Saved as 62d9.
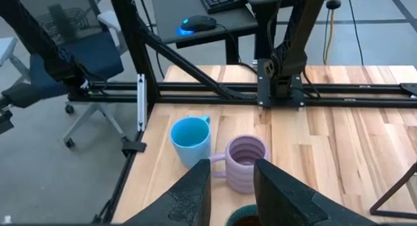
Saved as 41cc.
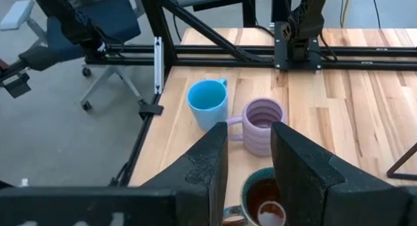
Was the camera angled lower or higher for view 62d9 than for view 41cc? Higher.
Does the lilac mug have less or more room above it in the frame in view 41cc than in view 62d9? Less.
